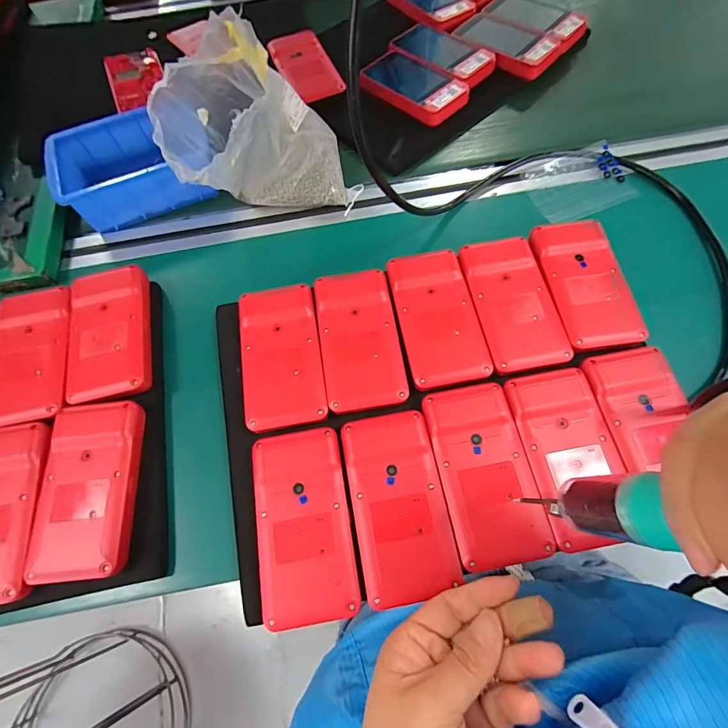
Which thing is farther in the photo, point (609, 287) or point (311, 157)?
point (311, 157)

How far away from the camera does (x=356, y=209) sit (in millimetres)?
396

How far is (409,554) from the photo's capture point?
0.250 m

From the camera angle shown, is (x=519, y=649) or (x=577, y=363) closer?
(x=519, y=649)

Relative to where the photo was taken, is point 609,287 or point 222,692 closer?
point 609,287

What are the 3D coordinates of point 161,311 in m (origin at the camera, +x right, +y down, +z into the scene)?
(-0.187, -0.048, 0.359)

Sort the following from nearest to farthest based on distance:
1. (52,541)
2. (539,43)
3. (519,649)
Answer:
(519,649)
(52,541)
(539,43)

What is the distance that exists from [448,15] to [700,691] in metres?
0.664

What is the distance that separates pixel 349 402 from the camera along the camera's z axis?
0.957 feet

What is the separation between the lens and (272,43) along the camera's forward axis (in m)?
0.476

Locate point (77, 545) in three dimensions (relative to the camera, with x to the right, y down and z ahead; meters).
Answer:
(-0.193, 0.123, 0.262)

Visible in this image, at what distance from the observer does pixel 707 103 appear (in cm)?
111.9

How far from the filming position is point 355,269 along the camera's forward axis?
0.381 m

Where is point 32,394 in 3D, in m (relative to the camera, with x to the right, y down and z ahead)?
(-0.262, 0.024, 0.307)

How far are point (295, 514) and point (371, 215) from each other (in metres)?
0.291

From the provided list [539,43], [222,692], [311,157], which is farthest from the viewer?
[222,692]

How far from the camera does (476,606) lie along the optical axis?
0.712 ft

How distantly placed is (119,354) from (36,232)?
0.616 feet

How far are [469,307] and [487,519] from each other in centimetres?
16.1

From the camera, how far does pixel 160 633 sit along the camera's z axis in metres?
0.889

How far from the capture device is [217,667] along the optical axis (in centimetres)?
86.0

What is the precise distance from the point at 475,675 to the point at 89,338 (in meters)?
0.356

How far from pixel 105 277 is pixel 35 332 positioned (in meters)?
0.072
